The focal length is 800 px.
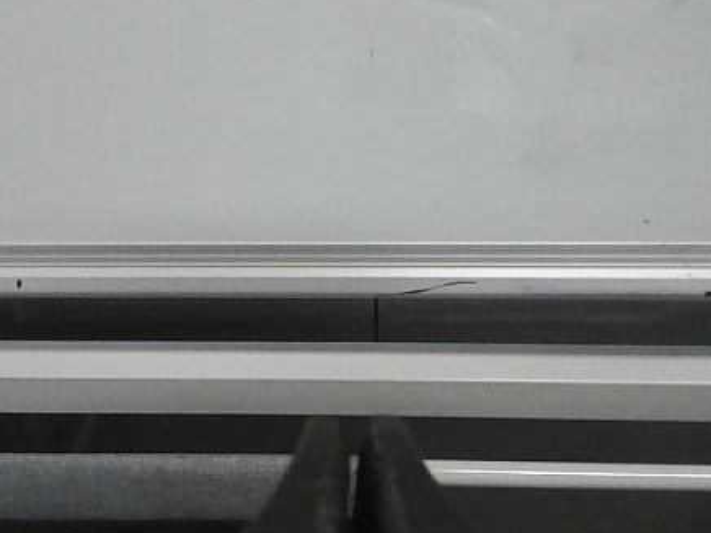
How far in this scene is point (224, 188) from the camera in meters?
0.248

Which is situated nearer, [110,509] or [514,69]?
[514,69]

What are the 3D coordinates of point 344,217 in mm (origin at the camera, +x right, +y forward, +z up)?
(-3, 253, 15)

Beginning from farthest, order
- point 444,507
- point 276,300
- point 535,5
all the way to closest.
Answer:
point 276,300, point 535,5, point 444,507

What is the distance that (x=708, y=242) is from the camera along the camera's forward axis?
0.829 feet

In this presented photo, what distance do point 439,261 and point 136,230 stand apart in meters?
0.099

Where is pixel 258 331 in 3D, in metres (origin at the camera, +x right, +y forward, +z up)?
(-0.035, 0.288, -0.023)

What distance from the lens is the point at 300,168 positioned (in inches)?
9.56

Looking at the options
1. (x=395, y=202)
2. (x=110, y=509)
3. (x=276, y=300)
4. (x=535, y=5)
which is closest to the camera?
(x=535, y=5)

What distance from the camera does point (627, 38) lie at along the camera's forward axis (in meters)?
0.215

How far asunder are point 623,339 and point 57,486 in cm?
22.9

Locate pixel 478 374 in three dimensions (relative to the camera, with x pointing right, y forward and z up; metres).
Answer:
(0.043, 0.285, -0.038)

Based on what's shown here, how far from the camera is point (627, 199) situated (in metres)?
0.244

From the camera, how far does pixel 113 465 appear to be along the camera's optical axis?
1.072ft

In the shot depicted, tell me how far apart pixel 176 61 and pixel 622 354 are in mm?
180

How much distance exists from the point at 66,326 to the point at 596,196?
0.613 ft

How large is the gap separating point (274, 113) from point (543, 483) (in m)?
0.190

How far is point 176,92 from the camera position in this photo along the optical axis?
0.754ft

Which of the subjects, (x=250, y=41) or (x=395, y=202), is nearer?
(x=250, y=41)

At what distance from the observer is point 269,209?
0.252 m

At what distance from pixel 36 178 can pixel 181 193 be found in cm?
4.5

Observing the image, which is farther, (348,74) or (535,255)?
(535,255)

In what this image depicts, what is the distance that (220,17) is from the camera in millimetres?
217
